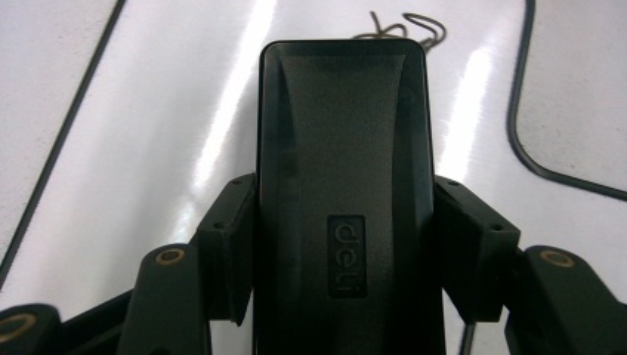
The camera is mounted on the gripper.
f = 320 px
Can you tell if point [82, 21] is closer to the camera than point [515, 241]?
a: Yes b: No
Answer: b
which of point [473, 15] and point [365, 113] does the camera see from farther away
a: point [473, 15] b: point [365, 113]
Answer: a
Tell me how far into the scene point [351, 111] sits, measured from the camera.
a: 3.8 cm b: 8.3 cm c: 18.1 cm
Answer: b
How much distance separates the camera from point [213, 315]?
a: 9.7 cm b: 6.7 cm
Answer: b
